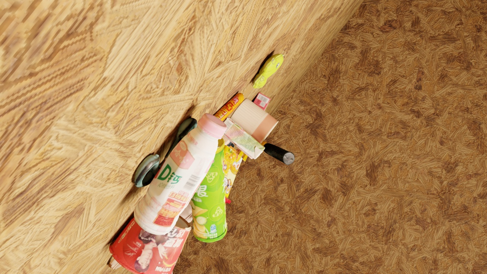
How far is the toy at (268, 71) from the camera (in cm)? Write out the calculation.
Opposite edges: (282, 54), (253, 87)
Actual span parallel to the image plane ≈ 10.2 cm
Span in the image = √((282 - 253)² + (87 - 54)²) = 44 px
Focal length ≈ 350 px
Distance = focal length × actual span / span in the image = 350 × 10.2 / 44 = 81.1 cm
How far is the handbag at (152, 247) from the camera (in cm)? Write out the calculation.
Opposite edges: (110, 245), (183, 245)
Actual span parallel to the image plane ≈ 18.3 cm
Span in the image = 183 - 110 = 73 px
Distance = focal length × actual span / span in the image = 350 × 18.3 / 73 = 87.7 cm
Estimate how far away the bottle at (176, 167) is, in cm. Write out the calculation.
Opposite edges: (216, 117), (146, 231)
Actual span parallel to the image plane ≈ 20.3 cm
Span in the image = √((216 - 146)² + (231 - 117)²) = 134 px
Distance = focal length × actual span / span in the image = 350 × 20.3 / 134 = 53.0 cm
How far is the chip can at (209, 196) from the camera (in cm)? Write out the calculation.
Opposite edges: (218, 140), (220, 239)
Actual span parallel to the image plane ≈ 19.1 cm
Span in the image = √((220 - 218)² + (239 - 140)²) = 99 px
Distance = focal length × actual span / span in the image = 350 × 19.1 / 99 = 67.5 cm
